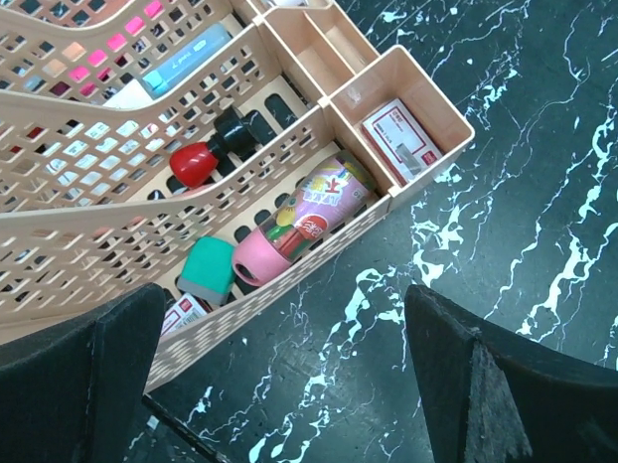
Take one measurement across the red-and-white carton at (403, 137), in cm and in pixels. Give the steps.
Actual size ≈ 3.9 cm
Edges: (383, 153), (419, 126)
Size in the image = √((419 - 383)² + (153 - 126)²) = 45 px
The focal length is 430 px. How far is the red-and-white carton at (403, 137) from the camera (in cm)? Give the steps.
Depth = focal length × actual size / size in the image = 430 × 3.9 / 45 = 37.3 cm
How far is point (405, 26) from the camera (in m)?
0.383
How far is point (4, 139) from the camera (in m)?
0.260
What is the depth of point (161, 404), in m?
0.397
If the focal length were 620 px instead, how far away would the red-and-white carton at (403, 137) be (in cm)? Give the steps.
Depth = focal length × actual size / size in the image = 620 × 3.9 / 45 = 53.7 cm
